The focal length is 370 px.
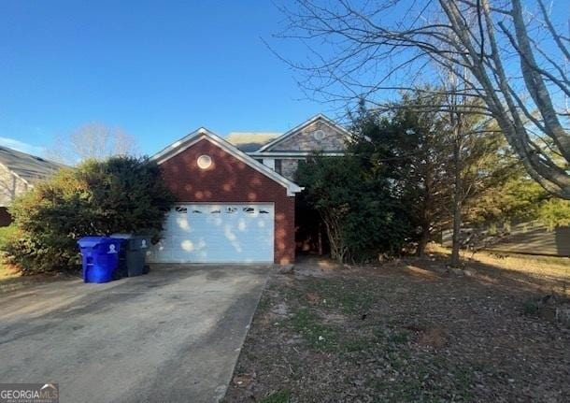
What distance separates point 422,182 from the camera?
524 inches

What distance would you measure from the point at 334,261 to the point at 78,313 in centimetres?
889

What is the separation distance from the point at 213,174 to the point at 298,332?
8.71 meters

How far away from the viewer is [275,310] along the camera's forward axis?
6.74 m

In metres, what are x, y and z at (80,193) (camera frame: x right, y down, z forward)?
(-6.09, -0.25, 11.06)

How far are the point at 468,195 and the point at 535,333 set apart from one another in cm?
831

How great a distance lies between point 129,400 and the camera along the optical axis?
11.7 ft

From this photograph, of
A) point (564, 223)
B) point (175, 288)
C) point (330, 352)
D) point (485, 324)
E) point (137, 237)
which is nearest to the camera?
point (330, 352)

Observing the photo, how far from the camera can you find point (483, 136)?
39.6 ft

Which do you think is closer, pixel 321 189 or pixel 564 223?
pixel 321 189

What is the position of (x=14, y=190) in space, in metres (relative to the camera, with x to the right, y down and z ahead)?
(-12.23, -0.51, 16.77)

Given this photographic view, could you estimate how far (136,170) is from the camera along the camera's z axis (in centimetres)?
1248

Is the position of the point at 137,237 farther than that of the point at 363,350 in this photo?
Yes

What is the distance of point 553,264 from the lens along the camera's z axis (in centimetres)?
1473

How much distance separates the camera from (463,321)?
20.8ft

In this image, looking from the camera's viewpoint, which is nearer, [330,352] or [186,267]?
[330,352]

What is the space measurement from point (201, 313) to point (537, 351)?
16.8ft

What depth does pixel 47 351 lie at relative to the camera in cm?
484

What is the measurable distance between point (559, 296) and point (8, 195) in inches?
789

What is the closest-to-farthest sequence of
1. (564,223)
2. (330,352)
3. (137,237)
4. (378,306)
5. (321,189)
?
1. (330,352)
2. (378,306)
3. (137,237)
4. (321,189)
5. (564,223)

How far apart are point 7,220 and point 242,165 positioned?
494 inches

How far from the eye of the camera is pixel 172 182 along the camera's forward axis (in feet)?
43.3

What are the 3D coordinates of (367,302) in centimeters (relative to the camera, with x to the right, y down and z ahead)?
(168, 205, 754)
